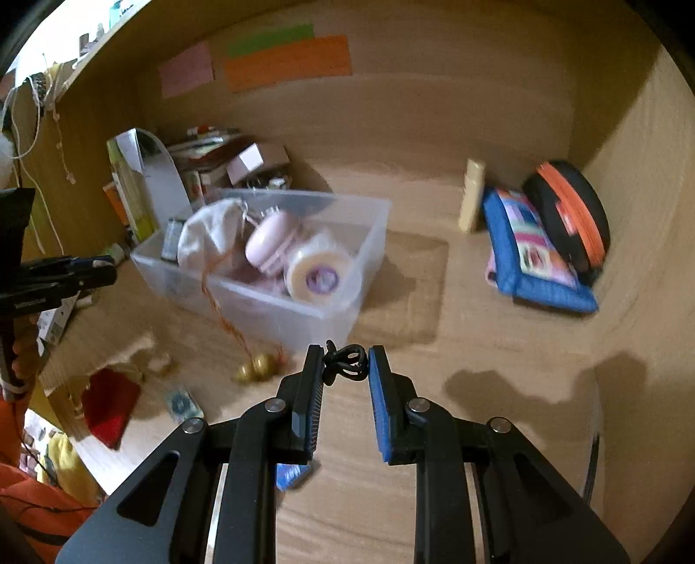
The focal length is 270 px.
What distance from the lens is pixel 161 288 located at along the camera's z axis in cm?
26.5

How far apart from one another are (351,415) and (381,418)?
12.0 centimetres

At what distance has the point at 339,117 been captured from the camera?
0.328 metres

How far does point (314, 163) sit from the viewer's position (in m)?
0.391

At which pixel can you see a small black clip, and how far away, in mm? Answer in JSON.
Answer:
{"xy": [345, 360], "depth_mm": 123}

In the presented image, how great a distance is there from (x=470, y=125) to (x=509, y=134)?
56 millimetres

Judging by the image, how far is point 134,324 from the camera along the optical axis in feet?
0.858

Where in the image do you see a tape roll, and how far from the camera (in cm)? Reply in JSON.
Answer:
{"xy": [314, 270], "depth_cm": 22.7}

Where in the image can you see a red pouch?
(110, 405)

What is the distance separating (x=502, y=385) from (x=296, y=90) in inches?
17.38

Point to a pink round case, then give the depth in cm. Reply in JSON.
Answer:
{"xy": [272, 241], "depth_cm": 22.3}

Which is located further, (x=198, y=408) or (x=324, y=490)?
(x=198, y=408)

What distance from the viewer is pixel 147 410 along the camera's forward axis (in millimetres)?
182

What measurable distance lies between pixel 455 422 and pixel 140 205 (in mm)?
531

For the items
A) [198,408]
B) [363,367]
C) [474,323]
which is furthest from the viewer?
[474,323]

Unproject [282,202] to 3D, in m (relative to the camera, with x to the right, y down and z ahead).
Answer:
(-0.073, -0.105, 0.309)

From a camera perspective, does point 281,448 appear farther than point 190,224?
No

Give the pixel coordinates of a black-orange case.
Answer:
(569, 216)

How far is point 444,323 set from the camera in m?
0.237

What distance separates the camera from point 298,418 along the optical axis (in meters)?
0.070

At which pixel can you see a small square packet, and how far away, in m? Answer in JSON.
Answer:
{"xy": [180, 403], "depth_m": 0.178}

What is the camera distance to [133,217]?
0.356 metres

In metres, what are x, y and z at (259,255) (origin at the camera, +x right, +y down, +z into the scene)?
(-0.073, -0.029, 0.228)
